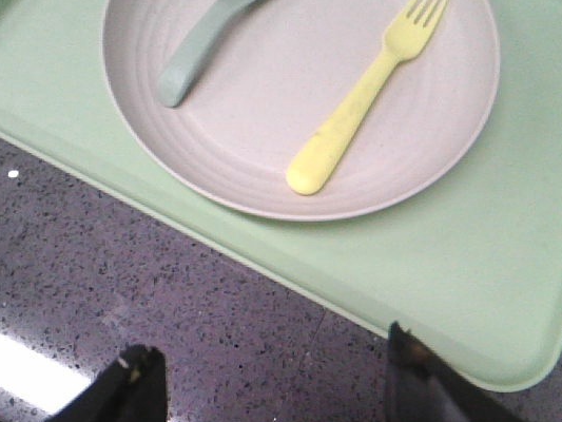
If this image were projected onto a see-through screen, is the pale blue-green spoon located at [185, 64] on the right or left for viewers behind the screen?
right
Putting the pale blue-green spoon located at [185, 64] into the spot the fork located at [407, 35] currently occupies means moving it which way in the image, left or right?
right
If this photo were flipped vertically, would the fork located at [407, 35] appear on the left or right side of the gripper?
right
